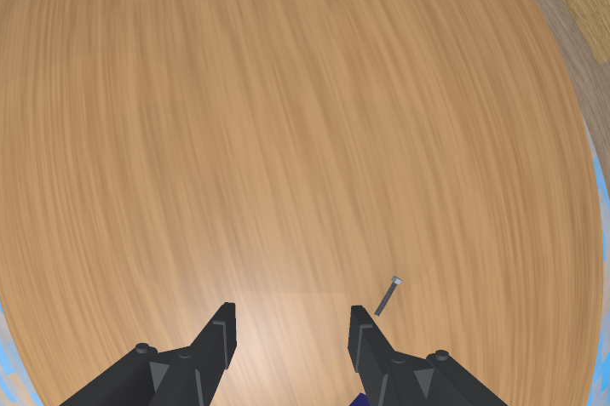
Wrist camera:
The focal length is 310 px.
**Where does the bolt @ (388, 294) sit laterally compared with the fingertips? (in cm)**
4.4 cm right

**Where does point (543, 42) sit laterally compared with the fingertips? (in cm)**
16.5 cm right

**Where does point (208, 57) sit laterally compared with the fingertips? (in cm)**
4.2 cm left

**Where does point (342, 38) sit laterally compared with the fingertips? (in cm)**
2.5 cm right

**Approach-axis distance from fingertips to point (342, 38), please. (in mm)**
7 mm

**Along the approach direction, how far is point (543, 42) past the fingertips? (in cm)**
0.9 cm

